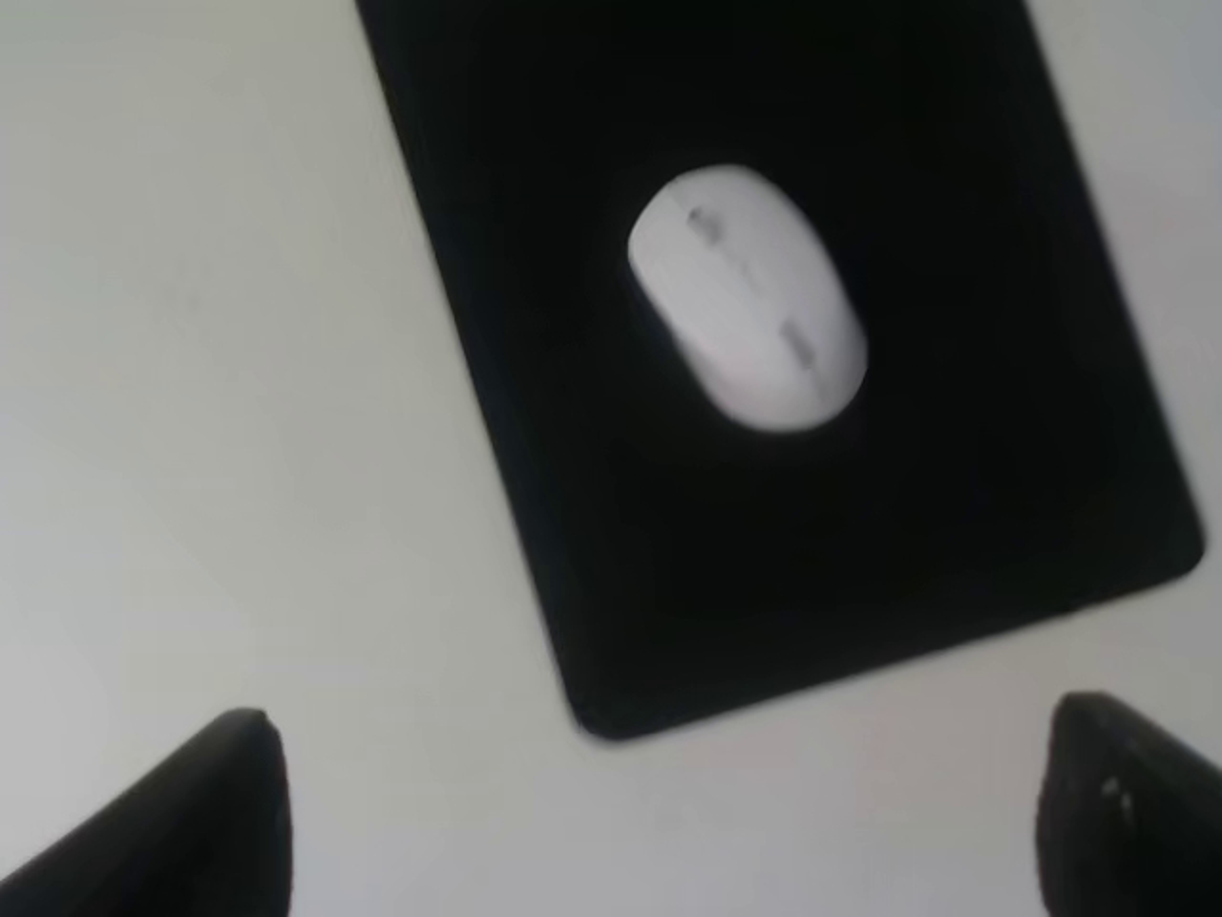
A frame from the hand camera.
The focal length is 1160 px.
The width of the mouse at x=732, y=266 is 0.064 metres.
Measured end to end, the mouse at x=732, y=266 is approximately 0.105 metres.
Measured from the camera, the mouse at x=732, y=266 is 0.409 metres away.
